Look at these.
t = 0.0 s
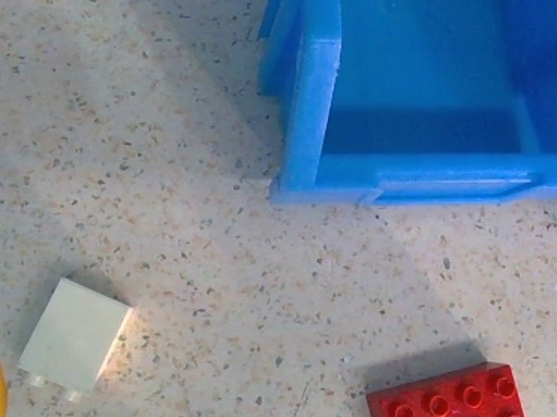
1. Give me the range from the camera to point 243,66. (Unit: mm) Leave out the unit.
289
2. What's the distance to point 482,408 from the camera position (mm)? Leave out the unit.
259
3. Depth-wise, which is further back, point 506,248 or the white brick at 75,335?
point 506,248
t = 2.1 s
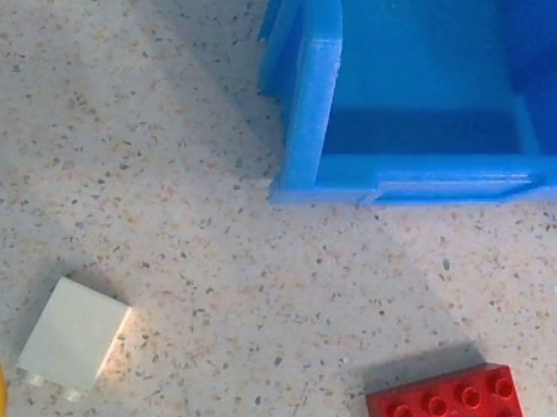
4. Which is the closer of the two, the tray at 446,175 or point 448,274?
tray at 446,175
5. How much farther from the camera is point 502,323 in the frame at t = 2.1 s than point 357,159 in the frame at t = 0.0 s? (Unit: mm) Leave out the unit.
54
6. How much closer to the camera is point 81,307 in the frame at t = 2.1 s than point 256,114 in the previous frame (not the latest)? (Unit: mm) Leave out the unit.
44
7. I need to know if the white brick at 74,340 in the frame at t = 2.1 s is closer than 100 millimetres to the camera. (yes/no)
No.
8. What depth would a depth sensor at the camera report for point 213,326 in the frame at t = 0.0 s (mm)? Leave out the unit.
265
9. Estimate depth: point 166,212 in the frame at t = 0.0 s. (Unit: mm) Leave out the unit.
270
